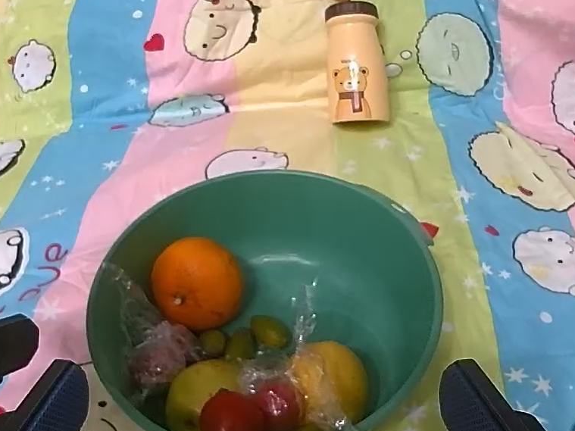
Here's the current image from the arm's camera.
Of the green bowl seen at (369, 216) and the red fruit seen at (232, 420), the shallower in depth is the red fruit.
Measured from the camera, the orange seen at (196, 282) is 30.3 cm away.
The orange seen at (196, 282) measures 6.5 cm across.
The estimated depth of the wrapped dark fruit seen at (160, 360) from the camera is 26.9 cm.
